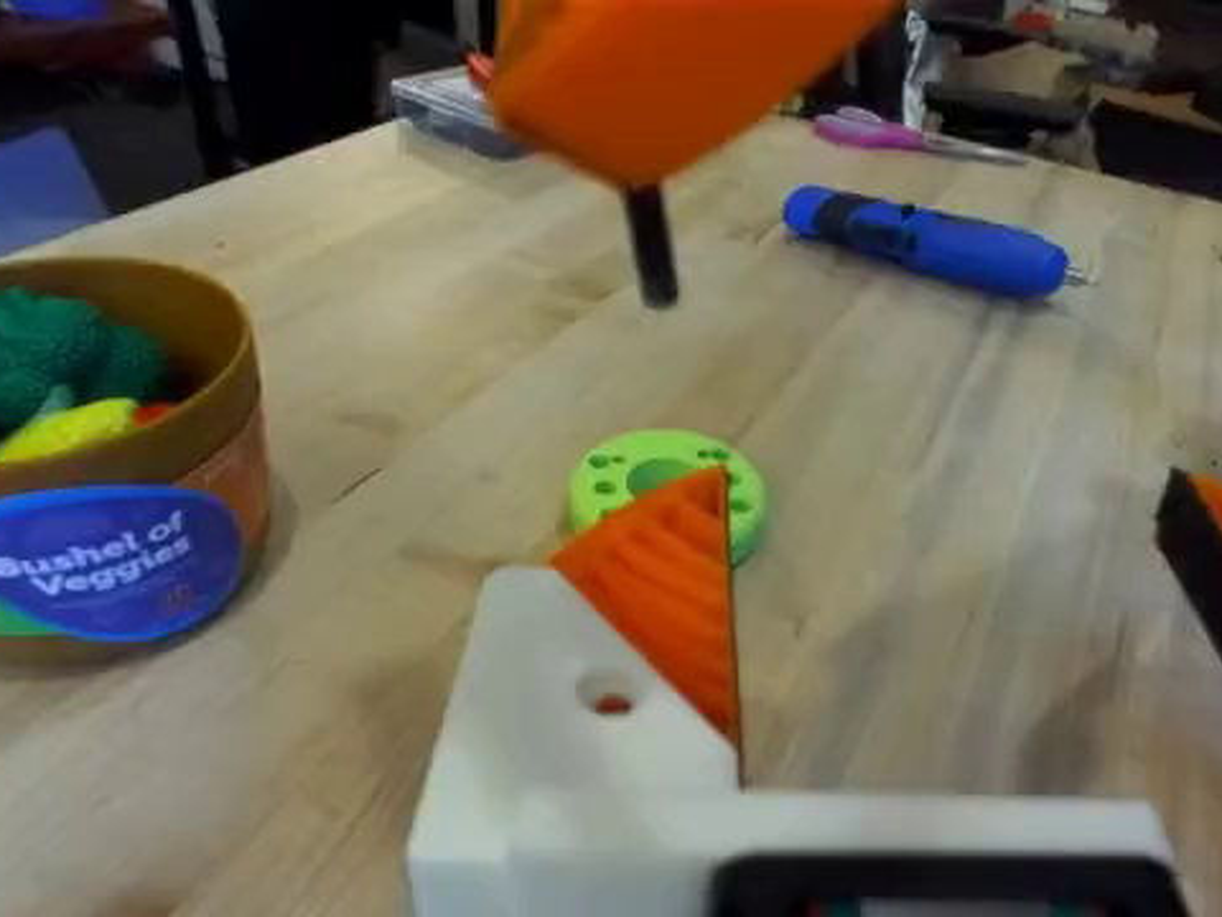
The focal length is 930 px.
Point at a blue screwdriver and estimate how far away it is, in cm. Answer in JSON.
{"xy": [973, 253], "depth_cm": 63.7}
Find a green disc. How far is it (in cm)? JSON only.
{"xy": [645, 457], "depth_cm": 42.9}
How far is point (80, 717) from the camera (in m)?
0.312
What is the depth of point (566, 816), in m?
0.091
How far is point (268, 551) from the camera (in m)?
0.382
